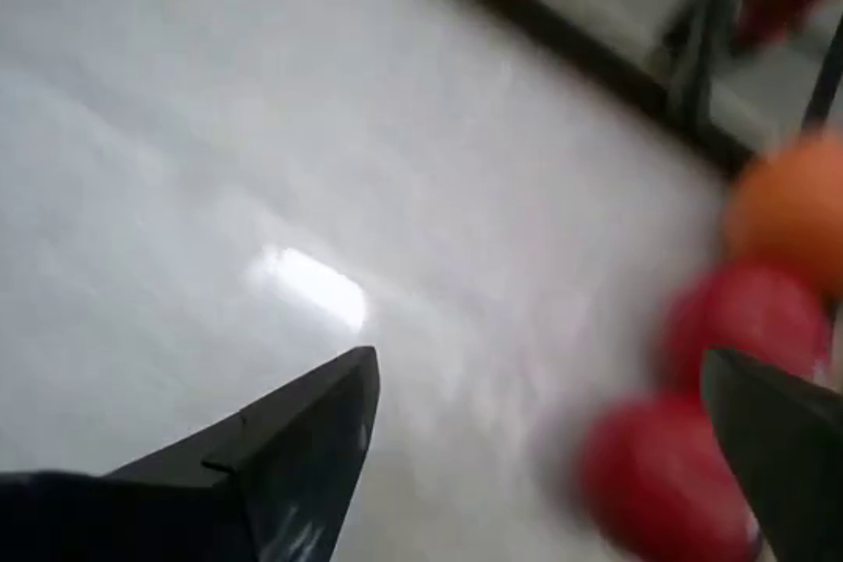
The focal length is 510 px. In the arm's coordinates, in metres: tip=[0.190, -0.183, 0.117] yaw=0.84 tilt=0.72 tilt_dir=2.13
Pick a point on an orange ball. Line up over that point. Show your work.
Orange ball: pixel (820, 208)
Where the gripper would land: (445, 412)
Error right in the picture ~ 0.156 m
Error up in the picture ~ 0.088 m
Picture right, in the arm's axes = (cos(yaw), sin(yaw)) = (cos(0.84), sin(0.84)) = (0.667, 0.745)
Picture up, in the arm's axes = (-sin(yaw), cos(yaw)) = (-0.745, 0.667)
Move = error right * picture right + error up * picture up = 0.156 * (0.667, 0.745) + 0.088 * (-0.745, 0.667) = (0.038, 0.175) m
New position = tip + move = (0.190, -0.183) + (0.038, 0.175) = (0.228, -0.008) m
Distance to move = sqrt(0.038**2 + 0.175**2) = 0.179 m
Lined up before the move (within 0.02 m)? 0.179 >= 0.02, so no
